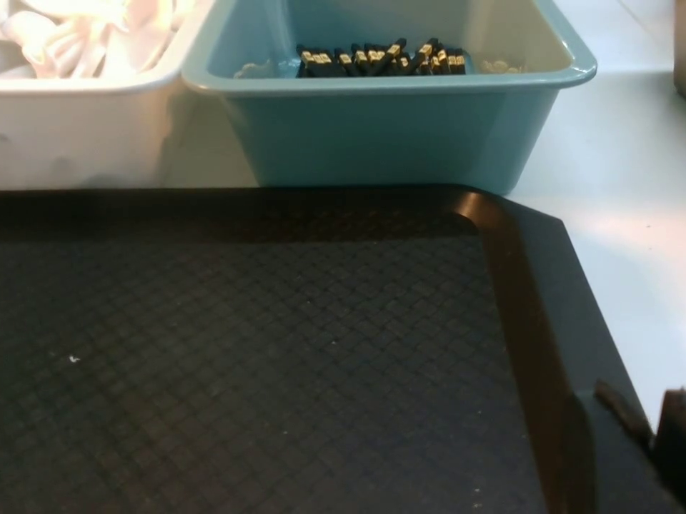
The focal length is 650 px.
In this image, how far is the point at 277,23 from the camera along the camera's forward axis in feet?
2.030

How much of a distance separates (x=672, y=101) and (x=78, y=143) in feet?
1.538

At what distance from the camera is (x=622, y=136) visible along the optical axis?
1.652ft

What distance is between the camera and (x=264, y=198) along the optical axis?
41.6cm

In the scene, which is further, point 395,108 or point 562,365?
point 395,108

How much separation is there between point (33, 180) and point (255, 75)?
0.583ft

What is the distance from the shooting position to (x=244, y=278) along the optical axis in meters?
0.364

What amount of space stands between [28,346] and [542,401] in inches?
9.67

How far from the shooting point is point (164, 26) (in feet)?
1.792

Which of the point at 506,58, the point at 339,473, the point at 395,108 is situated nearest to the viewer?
the point at 339,473

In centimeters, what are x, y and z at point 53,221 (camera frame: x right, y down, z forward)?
(-17.4, -2.1, 40.9)

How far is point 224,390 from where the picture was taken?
301 millimetres

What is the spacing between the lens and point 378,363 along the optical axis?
12.18 inches

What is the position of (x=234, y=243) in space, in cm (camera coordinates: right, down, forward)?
(-6.4, -0.8, 38.9)

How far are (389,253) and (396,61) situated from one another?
293mm

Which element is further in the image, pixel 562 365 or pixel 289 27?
pixel 289 27

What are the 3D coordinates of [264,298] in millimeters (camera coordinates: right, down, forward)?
(-42, 22, 350)

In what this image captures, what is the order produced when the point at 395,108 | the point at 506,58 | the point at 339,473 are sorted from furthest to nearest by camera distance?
1. the point at 506,58
2. the point at 395,108
3. the point at 339,473

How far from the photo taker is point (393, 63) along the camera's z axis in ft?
1.973

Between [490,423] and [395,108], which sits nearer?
[490,423]

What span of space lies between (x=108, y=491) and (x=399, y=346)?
14.0cm

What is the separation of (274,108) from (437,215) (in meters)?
0.118

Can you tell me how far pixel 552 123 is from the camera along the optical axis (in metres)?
0.524
